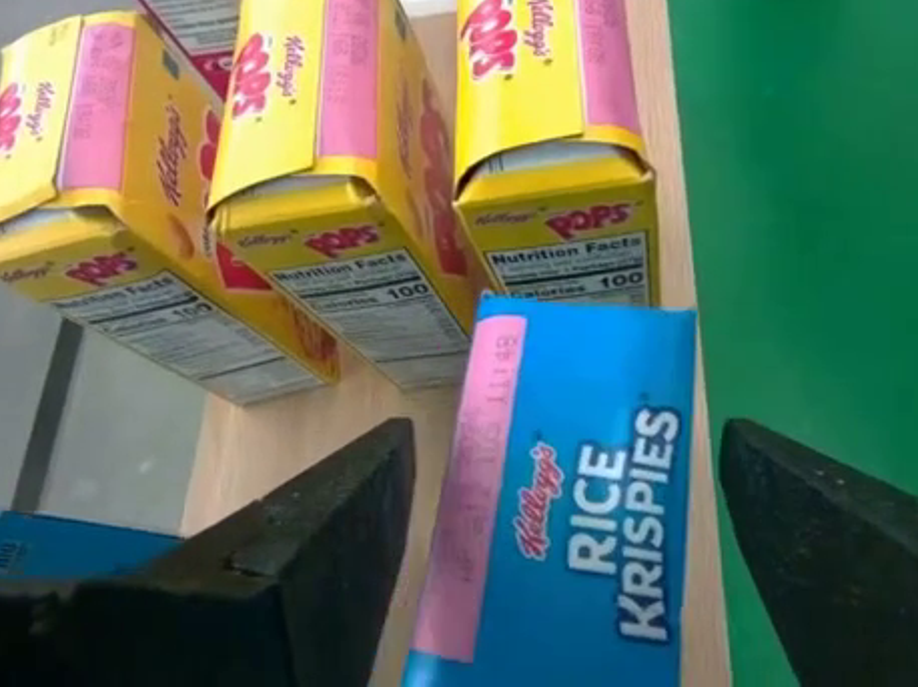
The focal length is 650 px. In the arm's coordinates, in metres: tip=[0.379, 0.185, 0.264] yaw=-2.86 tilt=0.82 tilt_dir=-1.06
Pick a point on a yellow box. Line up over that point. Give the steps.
Yellow box: pixel (89, 225)
Spot straight below the gripper: (570, 445)
Gap right in the picture ≈ -0.108 m
Gap up in the picture ≈ 0.056 m
Picture right, in the arm's axes = (cos(yaw), sin(yaw)) = (cos(-2.86), sin(-2.86)) = (-0.961, -0.278)
Picture up, in the arm's axes = (-sin(yaw), cos(yaw)) = (0.278, -0.961)
Move = gap right × picture right + gap up × picture up = -0.108 × (-0.961, -0.278) + 0.056 × (0.278, -0.961) = (0.119, -0.024) m
Target = tip + move = (0.379, 0.185) + (0.119, -0.024) = (0.498, 0.161) m
Length of the move = √(0.119² + (-0.024)²) = 0.121 m
Already lined up (within 0.02 m)? 0.121 ≥ 0.02, so no
